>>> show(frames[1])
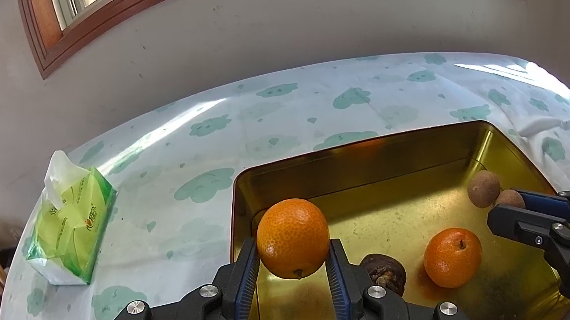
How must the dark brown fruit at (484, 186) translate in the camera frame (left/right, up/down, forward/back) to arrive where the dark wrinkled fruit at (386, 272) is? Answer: Left 7 centimeters / down 5 centimeters / forward 1 centimeter
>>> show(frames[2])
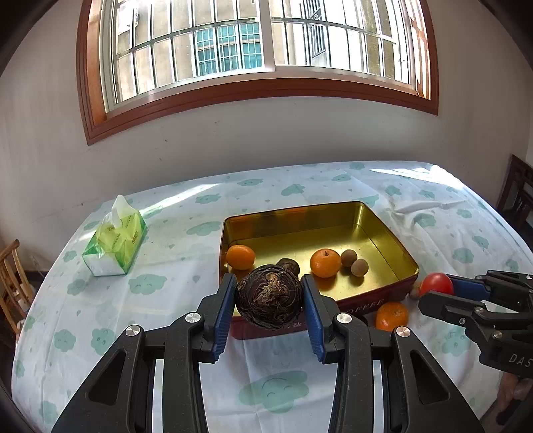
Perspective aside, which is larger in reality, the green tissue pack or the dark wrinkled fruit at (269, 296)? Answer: The green tissue pack
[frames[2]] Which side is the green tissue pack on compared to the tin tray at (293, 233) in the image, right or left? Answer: Left
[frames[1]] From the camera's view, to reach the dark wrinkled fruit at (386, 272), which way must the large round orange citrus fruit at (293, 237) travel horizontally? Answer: Right
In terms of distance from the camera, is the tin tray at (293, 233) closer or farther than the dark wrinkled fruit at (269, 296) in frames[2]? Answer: Farther
